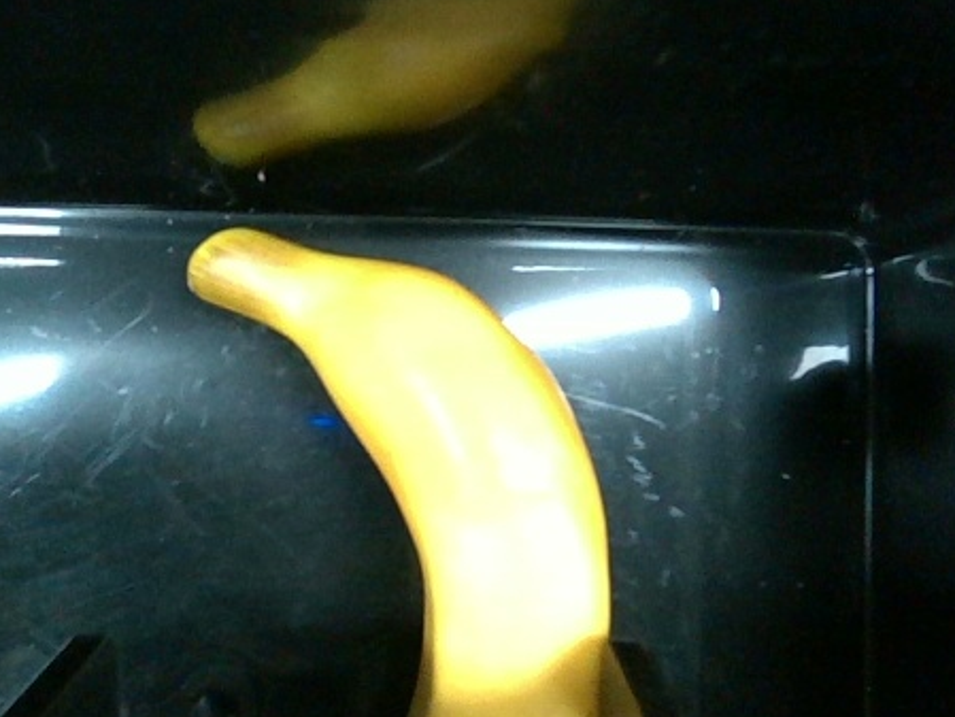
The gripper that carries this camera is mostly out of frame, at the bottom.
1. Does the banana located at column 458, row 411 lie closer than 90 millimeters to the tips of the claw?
yes
